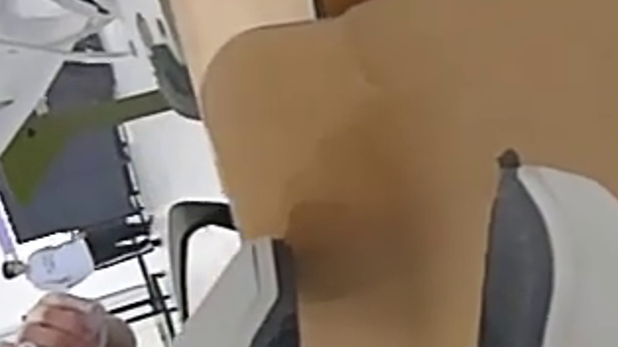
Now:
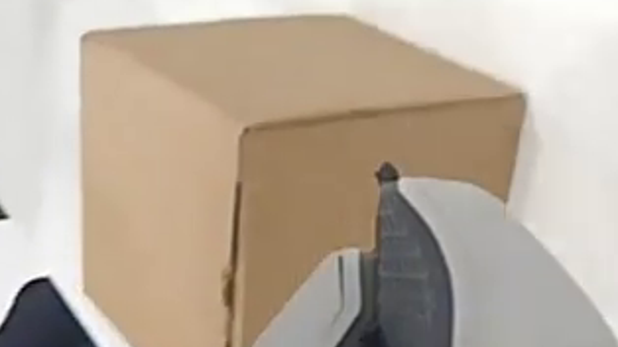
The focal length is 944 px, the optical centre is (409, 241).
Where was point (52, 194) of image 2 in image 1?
hidden
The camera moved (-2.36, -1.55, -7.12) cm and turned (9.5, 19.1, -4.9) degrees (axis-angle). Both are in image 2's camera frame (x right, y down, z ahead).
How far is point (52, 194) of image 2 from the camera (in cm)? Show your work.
Same point in image 1: hidden, so can't triangulate
Depth: about 52.9 cm
